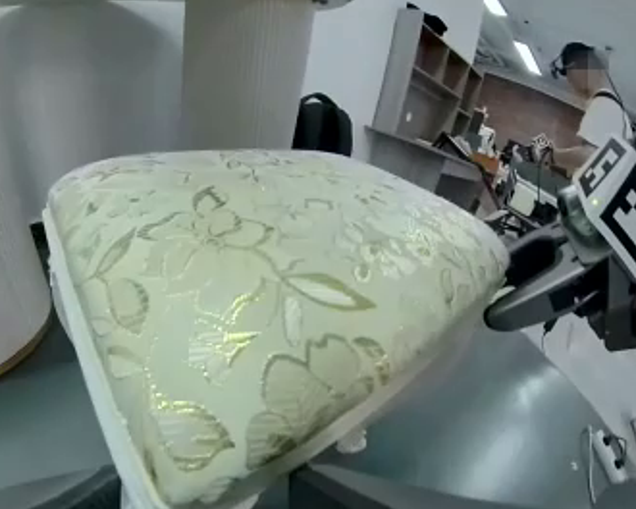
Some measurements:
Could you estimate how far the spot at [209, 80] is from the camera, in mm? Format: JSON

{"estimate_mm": 578}

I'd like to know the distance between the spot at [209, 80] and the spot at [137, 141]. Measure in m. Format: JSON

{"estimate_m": 0.396}

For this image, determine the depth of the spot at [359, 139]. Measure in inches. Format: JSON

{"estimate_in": 61.3}

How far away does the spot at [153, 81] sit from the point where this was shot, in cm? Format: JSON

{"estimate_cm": 76.2}

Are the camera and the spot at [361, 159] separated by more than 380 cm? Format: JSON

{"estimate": false}

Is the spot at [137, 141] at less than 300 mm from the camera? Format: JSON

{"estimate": false}

